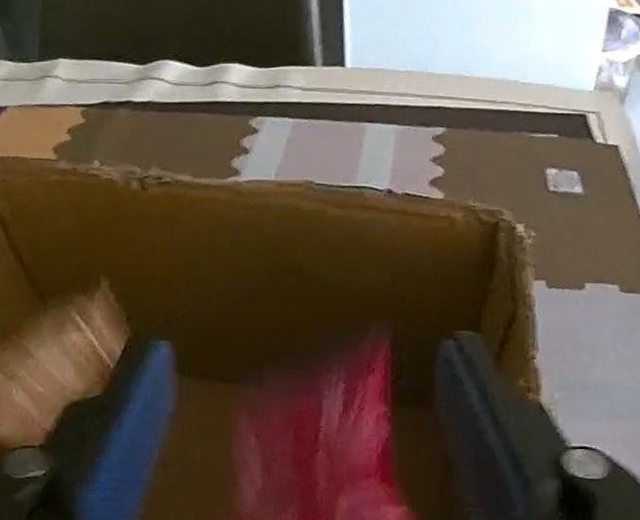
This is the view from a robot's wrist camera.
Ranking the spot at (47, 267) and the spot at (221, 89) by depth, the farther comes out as the spot at (221, 89).
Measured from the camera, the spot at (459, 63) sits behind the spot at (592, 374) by 100.0 centimeters.
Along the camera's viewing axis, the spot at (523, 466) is 7.5 centimeters out.
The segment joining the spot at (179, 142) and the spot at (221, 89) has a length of 8.6 centimeters.
